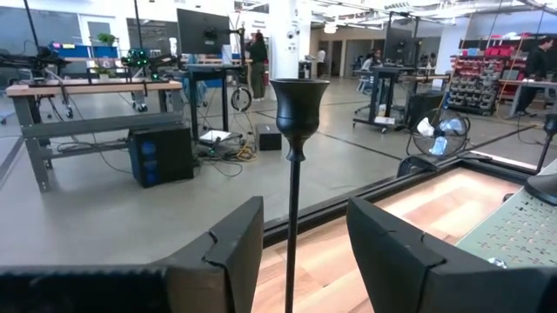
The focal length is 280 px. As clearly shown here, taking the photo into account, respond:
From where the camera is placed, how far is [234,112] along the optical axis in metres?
3.996

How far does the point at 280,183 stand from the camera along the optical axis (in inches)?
92.09

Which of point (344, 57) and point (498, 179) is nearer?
point (498, 179)

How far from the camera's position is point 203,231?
5.876 feet

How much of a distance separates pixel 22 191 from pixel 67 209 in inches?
27.17

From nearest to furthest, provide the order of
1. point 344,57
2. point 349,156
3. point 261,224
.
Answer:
1. point 261,224
2. point 349,156
3. point 344,57

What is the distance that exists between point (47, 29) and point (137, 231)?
141.14 inches

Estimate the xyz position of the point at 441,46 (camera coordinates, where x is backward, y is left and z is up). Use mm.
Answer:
(-4295, -2472, 1737)

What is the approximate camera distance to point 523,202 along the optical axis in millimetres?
237

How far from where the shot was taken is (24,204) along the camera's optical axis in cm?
218.5

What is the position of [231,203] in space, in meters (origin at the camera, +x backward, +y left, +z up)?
(-2.086, 0.368, -0.323)

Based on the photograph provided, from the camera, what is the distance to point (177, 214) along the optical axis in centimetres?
198.5

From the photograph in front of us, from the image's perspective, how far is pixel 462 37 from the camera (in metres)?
4.186

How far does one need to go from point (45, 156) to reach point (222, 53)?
1.702 metres

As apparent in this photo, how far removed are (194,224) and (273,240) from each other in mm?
1641

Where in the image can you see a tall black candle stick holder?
(296,165)

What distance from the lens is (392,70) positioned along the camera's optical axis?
3317 mm

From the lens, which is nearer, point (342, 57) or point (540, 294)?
point (540, 294)
